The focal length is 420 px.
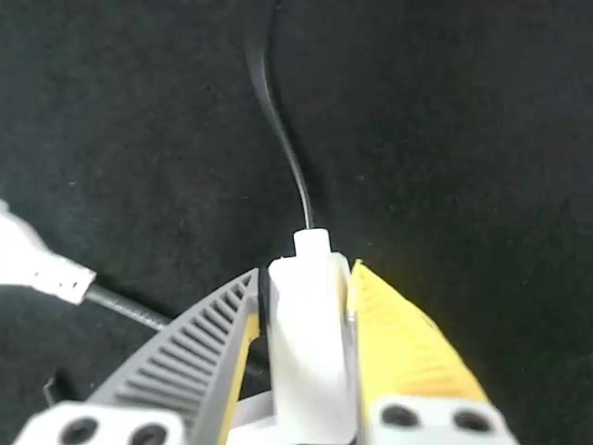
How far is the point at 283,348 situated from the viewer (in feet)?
0.384

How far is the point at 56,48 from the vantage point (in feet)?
0.415

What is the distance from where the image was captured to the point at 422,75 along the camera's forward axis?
136 millimetres

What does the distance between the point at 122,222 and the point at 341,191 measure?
0.226ft

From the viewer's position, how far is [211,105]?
131mm

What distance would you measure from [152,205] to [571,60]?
14.5 centimetres

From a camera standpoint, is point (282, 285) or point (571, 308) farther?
point (571, 308)

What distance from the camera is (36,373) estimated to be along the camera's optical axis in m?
0.129

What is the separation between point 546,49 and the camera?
13.9 cm

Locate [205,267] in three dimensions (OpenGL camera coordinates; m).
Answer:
(-0.026, -0.016, -0.132)

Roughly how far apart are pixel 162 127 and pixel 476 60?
10.3 cm

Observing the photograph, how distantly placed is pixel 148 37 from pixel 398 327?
110 millimetres

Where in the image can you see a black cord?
(279, 121)

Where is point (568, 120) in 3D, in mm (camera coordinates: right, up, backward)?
(94, 32, -141)

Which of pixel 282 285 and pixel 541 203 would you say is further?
pixel 541 203

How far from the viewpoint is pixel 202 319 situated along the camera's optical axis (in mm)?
104

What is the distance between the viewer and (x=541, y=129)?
14.0 cm

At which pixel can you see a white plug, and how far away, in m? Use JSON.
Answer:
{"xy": [310, 344], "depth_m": 0.116}
